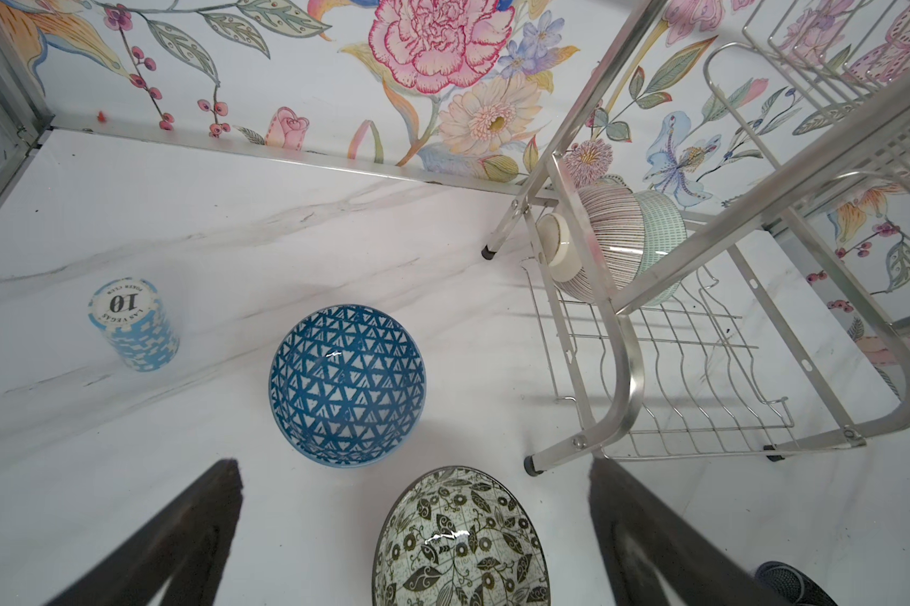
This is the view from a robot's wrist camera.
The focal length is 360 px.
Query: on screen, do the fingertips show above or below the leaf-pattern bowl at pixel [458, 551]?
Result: above
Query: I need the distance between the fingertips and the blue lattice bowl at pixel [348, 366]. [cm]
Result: 23.7
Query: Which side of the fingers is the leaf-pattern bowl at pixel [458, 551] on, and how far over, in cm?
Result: 3.4 right
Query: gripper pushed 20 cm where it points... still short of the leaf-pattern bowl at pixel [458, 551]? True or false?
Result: false
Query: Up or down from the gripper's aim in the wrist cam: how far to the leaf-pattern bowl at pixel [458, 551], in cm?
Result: 20.8 down
